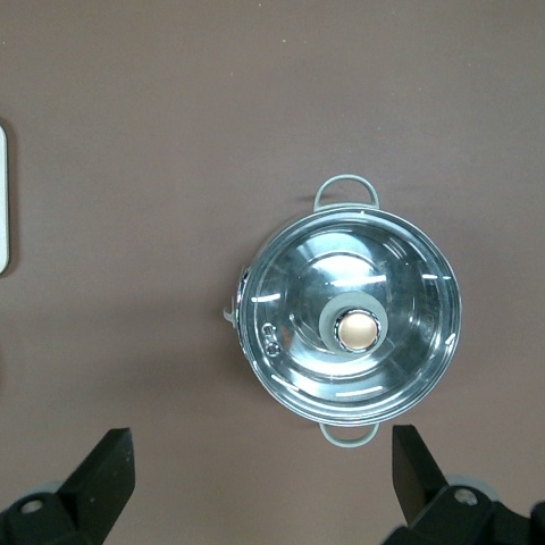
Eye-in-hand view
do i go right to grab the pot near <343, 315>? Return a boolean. true
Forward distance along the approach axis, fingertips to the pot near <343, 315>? 267 millimetres
